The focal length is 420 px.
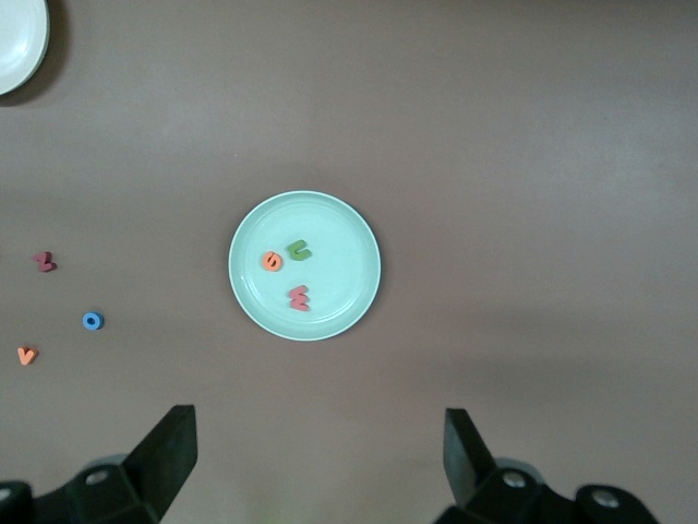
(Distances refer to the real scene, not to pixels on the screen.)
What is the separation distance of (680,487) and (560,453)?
0.606ft

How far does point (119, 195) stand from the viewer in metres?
0.566

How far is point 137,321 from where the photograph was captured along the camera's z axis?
0.595m

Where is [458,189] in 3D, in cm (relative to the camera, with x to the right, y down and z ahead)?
(14.1, -9.8, 55.5)

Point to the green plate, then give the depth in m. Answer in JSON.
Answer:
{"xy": [340, 243], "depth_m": 0.566}

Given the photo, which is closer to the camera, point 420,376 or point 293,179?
point 293,179

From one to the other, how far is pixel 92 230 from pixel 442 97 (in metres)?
0.502

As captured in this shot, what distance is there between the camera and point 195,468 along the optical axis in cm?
63.1

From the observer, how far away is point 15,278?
589 millimetres

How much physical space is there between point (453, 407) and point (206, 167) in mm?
477

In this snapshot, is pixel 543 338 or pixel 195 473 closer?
pixel 543 338

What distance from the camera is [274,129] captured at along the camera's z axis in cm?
54.8

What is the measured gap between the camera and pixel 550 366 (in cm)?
59.1

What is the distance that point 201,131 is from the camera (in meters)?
0.551

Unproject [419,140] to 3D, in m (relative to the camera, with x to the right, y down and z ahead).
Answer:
(0.088, -0.160, 0.546)

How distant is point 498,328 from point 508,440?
17.2cm

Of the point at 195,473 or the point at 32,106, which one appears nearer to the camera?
the point at 32,106

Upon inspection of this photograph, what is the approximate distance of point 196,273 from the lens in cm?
58.1
